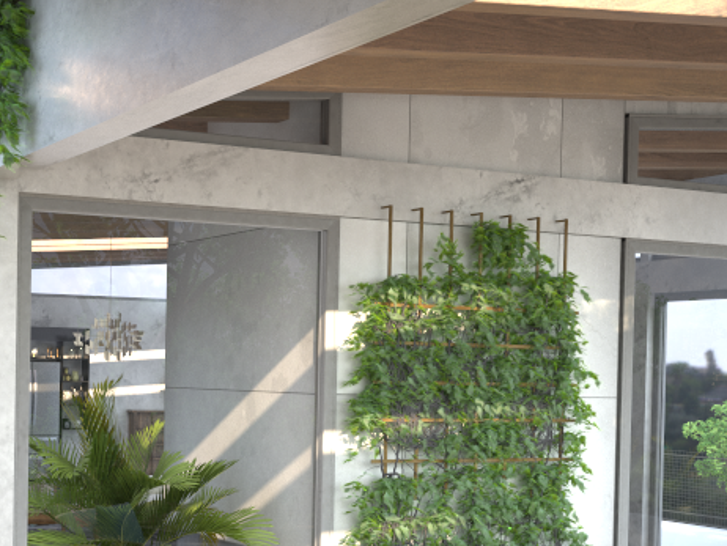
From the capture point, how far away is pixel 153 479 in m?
7.06

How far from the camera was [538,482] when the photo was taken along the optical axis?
8.02 m

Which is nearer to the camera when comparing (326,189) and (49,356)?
(49,356)

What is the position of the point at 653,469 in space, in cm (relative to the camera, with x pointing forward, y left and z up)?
(881, -179, -122)

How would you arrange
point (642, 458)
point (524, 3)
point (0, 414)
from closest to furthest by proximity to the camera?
point (524, 3) < point (0, 414) < point (642, 458)

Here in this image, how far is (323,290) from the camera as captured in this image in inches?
300

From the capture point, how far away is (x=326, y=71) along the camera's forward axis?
708 cm

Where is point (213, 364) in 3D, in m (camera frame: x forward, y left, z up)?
(7.27, 0.79, -0.48)

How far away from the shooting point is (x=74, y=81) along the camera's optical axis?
5.45 meters

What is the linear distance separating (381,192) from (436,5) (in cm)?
424

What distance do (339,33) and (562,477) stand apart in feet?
15.7

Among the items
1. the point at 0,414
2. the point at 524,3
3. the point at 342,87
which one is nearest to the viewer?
the point at 524,3

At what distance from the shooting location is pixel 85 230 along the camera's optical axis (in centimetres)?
694

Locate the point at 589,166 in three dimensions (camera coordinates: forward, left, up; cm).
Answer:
(863, -133, 63)

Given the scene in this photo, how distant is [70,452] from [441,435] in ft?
6.94

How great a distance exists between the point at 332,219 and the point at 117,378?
1.51 m

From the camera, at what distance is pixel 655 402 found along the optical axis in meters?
8.84

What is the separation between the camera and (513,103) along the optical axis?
835cm

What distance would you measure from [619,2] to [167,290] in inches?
106

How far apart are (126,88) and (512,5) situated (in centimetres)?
154

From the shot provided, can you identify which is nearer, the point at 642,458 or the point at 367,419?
the point at 367,419

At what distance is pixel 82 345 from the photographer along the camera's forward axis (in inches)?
272
